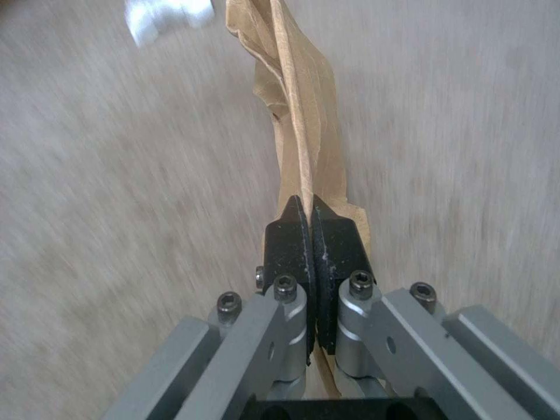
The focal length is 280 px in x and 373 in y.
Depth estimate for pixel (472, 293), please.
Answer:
8.2 inches, roughly.
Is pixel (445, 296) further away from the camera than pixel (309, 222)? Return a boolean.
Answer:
True
